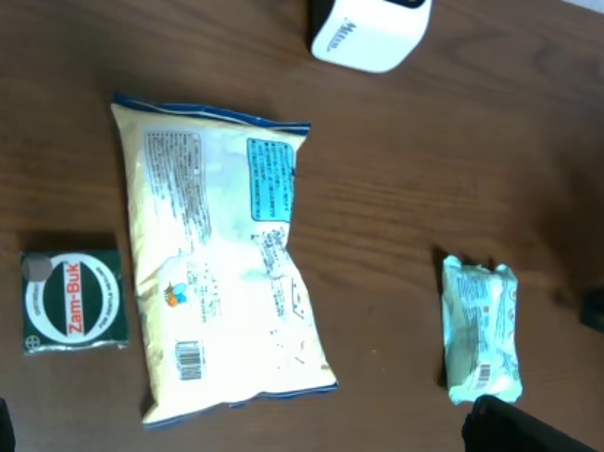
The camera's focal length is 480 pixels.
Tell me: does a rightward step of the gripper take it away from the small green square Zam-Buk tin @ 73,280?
yes
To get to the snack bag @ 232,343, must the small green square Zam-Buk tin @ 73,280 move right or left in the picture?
right
